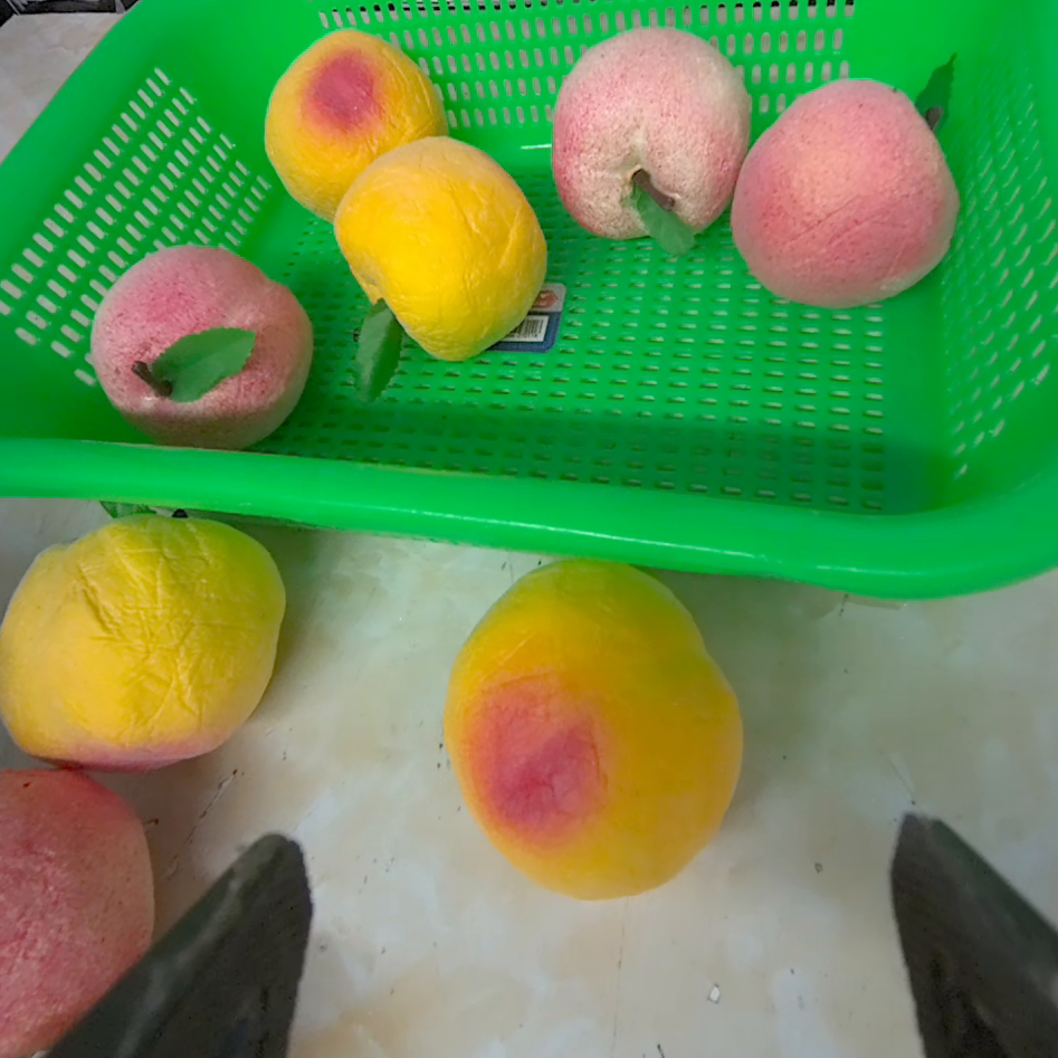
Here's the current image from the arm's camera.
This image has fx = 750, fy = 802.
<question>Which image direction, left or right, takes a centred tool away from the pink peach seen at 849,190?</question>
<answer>left</answer>
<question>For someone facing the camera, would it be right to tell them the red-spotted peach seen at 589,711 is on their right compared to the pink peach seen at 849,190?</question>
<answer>yes</answer>
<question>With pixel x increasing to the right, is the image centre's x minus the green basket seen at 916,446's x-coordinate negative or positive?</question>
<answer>negative</answer>
